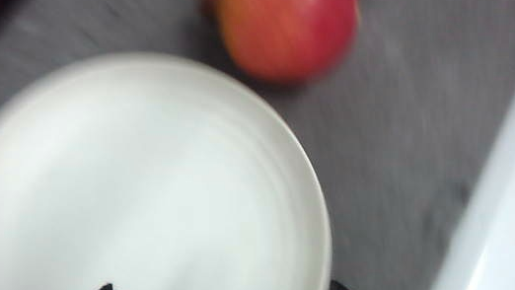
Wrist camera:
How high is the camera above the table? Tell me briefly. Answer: The camera is at 10.4 inches.
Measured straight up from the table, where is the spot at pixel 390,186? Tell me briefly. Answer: Its height is 0.0 inches.
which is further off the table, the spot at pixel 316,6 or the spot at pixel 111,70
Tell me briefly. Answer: It's the spot at pixel 316,6.
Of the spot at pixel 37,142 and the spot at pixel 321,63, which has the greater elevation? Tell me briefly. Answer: The spot at pixel 321,63 is higher.
